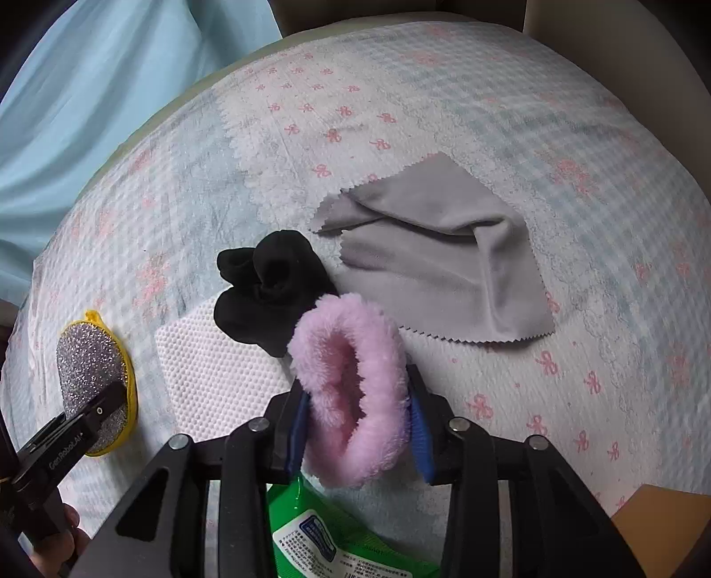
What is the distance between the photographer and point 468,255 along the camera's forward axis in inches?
5.66

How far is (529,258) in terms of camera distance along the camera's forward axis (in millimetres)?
137

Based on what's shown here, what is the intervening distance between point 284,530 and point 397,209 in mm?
178

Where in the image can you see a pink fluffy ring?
(351,391)

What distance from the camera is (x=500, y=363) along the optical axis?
0.127 m

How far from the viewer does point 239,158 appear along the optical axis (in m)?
0.191

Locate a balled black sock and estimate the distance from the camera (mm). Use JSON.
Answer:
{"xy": [271, 288], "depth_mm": 109}

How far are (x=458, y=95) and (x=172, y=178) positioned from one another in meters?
0.280

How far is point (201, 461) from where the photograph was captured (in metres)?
0.063

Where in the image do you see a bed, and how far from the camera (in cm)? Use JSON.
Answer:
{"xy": [510, 103], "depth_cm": 17.1}

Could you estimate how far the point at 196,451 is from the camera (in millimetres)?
66

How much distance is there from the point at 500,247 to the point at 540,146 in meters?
0.119

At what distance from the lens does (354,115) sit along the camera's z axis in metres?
0.186

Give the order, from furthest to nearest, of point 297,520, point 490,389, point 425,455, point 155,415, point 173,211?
1. point 173,211
2. point 155,415
3. point 490,389
4. point 297,520
5. point 425,455

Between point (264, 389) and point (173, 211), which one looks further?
point (173, 211)

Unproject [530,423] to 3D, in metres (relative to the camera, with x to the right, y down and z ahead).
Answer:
(0.095, 0.065, 0.115)

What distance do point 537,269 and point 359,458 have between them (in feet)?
0.457

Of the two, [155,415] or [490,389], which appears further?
[155,415]

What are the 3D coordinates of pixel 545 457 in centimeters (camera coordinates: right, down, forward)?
(5.6, 4.5, 5.6)

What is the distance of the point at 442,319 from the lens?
0.138 m
